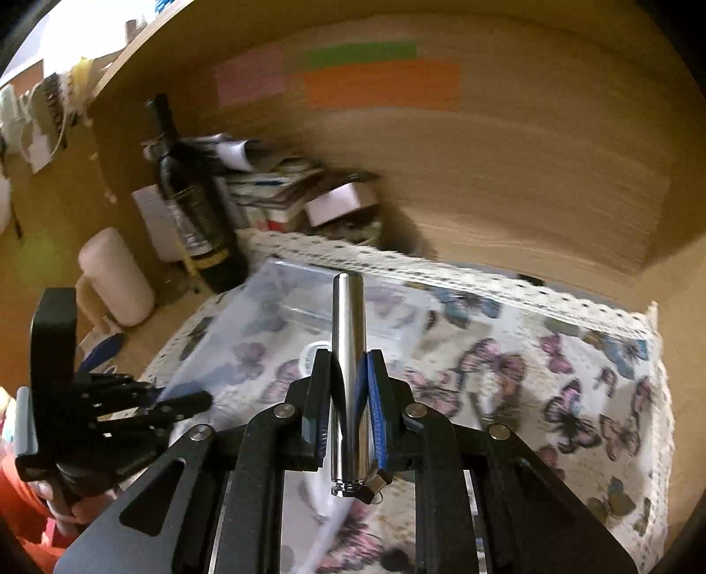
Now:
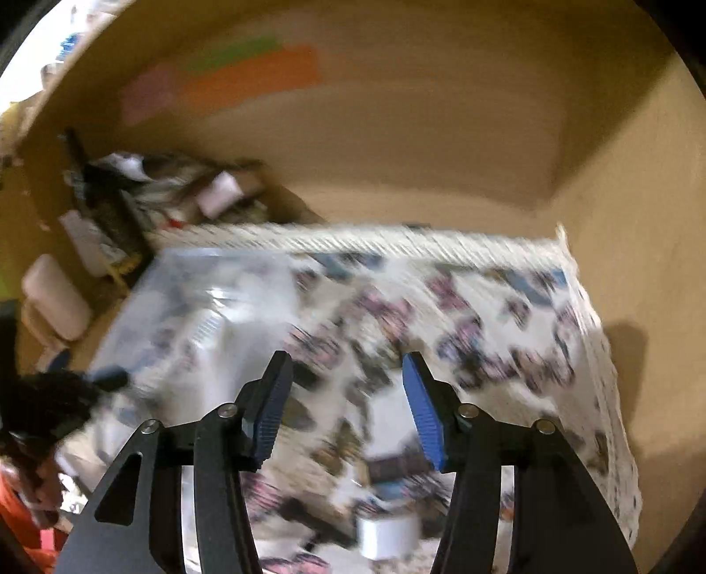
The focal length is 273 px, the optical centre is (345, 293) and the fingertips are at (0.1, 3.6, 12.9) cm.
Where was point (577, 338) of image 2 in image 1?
[648, 411]
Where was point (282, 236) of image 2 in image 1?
[398, 263]
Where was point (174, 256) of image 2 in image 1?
[273, 264]
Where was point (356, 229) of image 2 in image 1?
[472, 270]
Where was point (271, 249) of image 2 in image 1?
[384, 275]
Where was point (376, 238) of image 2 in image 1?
[492, 282]
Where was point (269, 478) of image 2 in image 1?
[373, 528]
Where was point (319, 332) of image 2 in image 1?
[435, 377]
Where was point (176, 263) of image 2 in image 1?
[275, 272]
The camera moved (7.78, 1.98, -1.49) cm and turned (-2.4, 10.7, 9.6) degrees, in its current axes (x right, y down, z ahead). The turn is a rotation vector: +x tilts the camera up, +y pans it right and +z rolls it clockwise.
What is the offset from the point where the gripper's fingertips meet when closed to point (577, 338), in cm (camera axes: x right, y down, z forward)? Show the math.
In image 1: (648, 411)
Lens distortion: too large to triangulate
Estimated depth ≈ 21.4 cm
Right of the camera ≈ 25.2 cm
Down from the camera ≈ 4.9 cm
From the fingertips = (right, down, depth) - fingertips = (25.2, 4.9, 21.4) - (0.1, 3.6, 12.9) = (25.1, 1.3, 8.5) cm
Between the fingers? no
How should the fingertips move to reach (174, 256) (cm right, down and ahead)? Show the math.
In image 1: (273, 264)
Lens distortion: too large to triangulate
Estimated depth ≈ 26.5 cm
Right of the camera ≈ -19.6 cm
Down from the camera ≈ -4.1 cm
From the fingertips = (right, down, depth) - fingertips = (-19.6, -4.1, 26.5) - (0.1, 3.6, 12.9) = (-19.7, -7.7, 13.6) cm
Between the fingers? no
